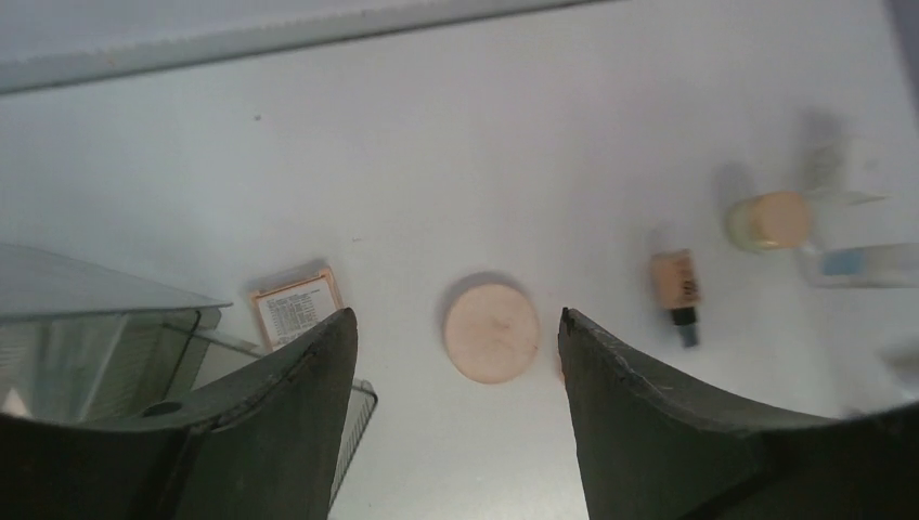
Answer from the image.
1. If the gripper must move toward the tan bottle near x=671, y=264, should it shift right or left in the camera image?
Right.
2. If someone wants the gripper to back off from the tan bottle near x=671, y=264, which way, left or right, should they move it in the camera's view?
Left.
